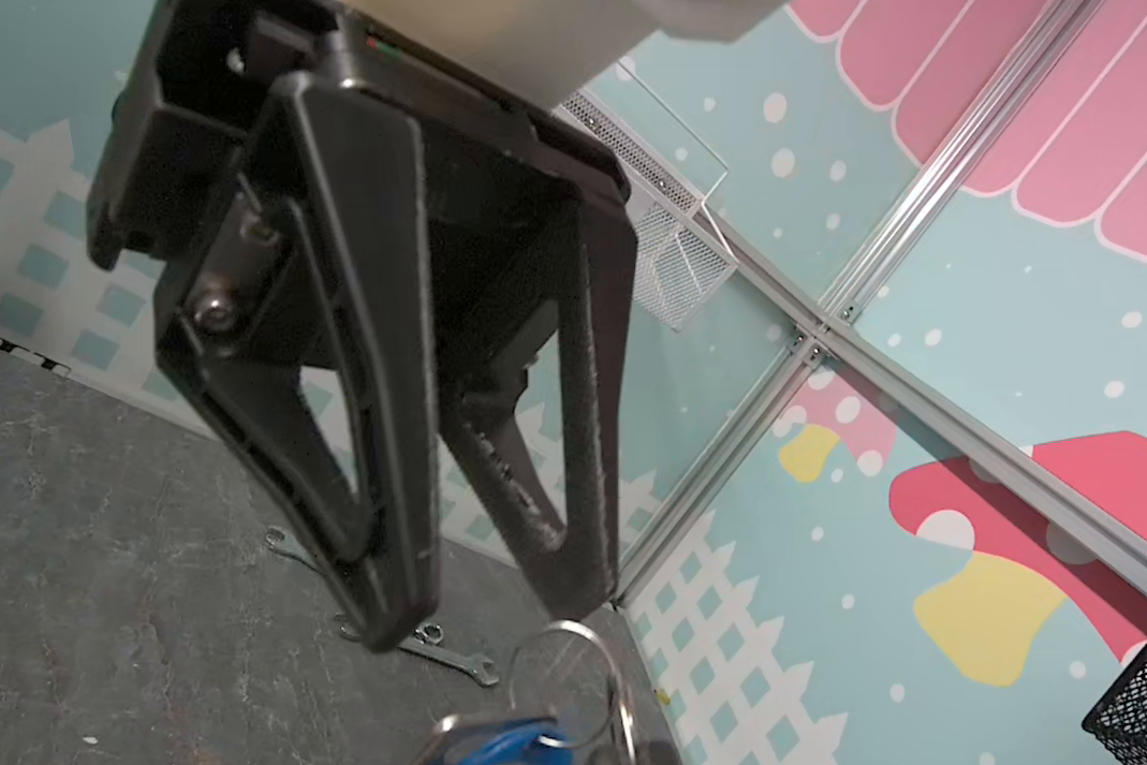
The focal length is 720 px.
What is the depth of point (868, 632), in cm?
68.9
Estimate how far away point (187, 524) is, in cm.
54.7
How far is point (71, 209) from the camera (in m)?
0.607
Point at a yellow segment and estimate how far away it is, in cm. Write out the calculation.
Pixel: (985, 614)
Opposite edges: (953, 662), (1014, 562)
Size in the image = √((1014 − 953)² + (662 − 562)²) = 117 px
Actual size ≈ 9.6 cm
Depth = focal length × actual size / size in the image = 720 × 9.6 / 117 = 59.1 cm
